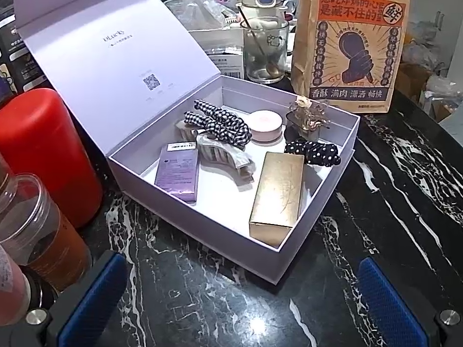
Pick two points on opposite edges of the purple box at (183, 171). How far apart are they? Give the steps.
Real size ≈ 5.3 cm
Edges: (156, 169), (198, 173)
Size in the image = √((198 - 156)² + (173 - 169)²) = 42 px
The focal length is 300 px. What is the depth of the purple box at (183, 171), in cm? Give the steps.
Distance = focal length · real size / size in the image = 300 · 5.3 / 42 = 37.9 cm
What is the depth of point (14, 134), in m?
0.217
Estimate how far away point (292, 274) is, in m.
0.275
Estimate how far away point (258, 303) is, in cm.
25.5
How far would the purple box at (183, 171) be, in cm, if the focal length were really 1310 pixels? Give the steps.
Distance = focal length · real size / size in the image = 1310 · 5.3 / 42 = 165.3 cm
